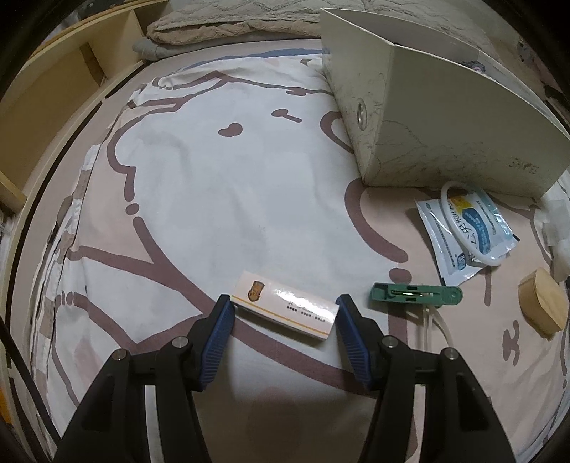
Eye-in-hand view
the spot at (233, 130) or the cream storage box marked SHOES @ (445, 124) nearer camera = cream storage box marked SHOES @ (445, 124)
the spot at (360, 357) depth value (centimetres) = 7
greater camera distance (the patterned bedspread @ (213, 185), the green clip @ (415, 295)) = patterned bedspread
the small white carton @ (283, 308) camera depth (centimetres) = 11
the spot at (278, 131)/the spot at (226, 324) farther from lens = spot at (278, 131)
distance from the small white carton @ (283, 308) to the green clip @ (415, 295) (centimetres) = 7
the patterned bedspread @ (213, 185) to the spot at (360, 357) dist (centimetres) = 16
